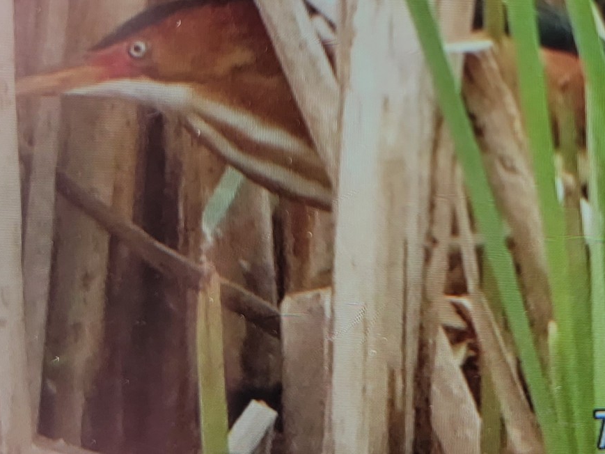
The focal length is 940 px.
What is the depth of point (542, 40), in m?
0.394
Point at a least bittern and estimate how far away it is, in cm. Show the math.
Pixel: (238, 85)
Endpoints: (21, 81), (580, 102)
Apparent span = √((580 - 21)² + (102 - 81)²) = 559 px
Actual span ≈ 24.1 cm
Distance = focal length · actual span / apparent span = 940 · 24.1 / 559 = 40.5 cm
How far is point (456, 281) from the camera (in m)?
0.399
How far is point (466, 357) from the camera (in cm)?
39.9
